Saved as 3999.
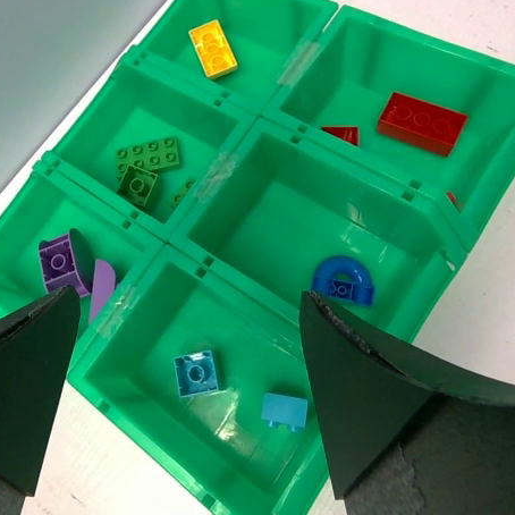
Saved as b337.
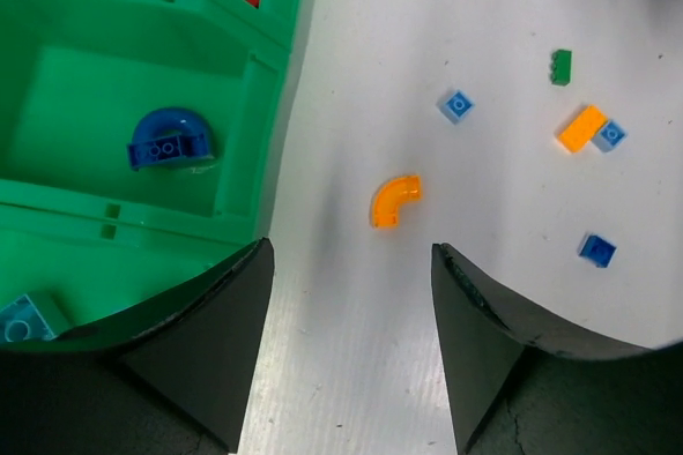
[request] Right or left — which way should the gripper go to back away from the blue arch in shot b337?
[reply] right
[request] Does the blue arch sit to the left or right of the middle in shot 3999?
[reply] right
